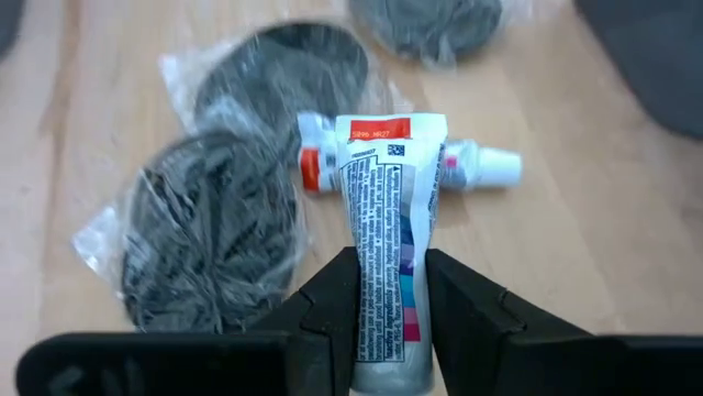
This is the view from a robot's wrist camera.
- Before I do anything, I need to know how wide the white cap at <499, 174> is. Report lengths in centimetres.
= 2
